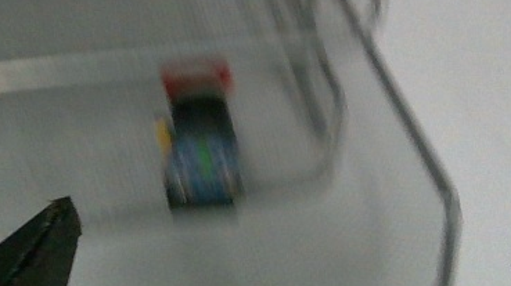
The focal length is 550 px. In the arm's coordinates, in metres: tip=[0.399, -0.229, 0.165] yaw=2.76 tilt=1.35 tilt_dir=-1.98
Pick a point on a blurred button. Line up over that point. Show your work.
Blurred button: at (200, 143)
Where the gripper would land: below the picture
Error right in the picture ≈ -0.011 m
Error up in the picture ≈ 0.123 m
Picture right, in the arm's axes = (cos(yaw), sin(yaw)) = (cos(2.76), sin(2.76)) = (-0.928, 0.372)
Picture up, in the arm's axes = (-sin(yaw), cos(yaw)) = (-0.372, -0.928)
Move = error right × picture right + error up × picture up = -0.011 × (-0.928, 0.372) + 0.123 × (-0.372, -0.928) = (-0.036, -0.118) m
Goal = tip + move = (0.399, -0.229) + (-0.036, -0.118) = (0.363, -0.347) m
Distance to move = √((-0.036)² + (-0.118)²) = 0.123 m
Lined up to begin with (within 0.02 m)? 0.123 ≥ 0.02, so no
